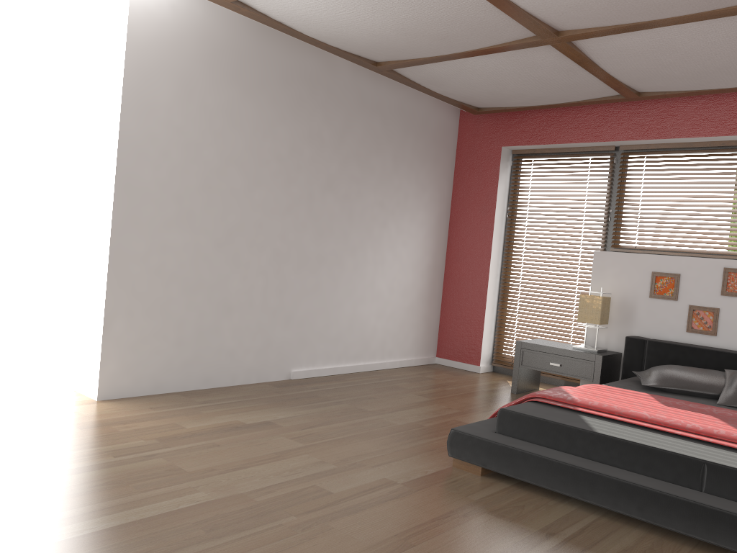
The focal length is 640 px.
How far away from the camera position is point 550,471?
2.76m

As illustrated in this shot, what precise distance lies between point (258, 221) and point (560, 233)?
2748mm

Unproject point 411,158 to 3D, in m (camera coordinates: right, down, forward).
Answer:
(0.38, -1.05, 5.69)

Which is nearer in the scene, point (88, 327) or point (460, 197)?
point (88, 327)

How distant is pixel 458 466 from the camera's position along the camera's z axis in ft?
10.2

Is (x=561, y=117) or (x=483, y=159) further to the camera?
(x=483, y=159)

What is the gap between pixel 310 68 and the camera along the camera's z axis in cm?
470

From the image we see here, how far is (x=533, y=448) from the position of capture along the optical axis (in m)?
2.89

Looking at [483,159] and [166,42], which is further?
[483,159]

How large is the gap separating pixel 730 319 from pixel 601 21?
7.78ft

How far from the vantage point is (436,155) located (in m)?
5.97

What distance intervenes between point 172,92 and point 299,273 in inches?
62.3

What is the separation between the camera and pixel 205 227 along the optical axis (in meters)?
4.15

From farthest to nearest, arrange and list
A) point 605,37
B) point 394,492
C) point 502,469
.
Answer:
1. point 605,37
2. point 502,469
3. point 394,492

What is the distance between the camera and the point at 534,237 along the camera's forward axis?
229 inches

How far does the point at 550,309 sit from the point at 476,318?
691 millimetres

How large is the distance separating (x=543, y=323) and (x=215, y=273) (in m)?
3.02

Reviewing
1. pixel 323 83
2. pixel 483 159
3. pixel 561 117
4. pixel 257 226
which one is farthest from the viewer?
pixel 483 159

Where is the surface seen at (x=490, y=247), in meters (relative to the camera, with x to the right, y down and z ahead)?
(1.13, -0.27, 5.91)

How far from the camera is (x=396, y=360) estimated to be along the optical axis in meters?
5.79

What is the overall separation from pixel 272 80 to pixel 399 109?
1417 millimetres

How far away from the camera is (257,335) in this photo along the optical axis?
15.0 ft

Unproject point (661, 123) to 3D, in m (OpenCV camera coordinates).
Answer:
(2.28, -1.19, 4.96)
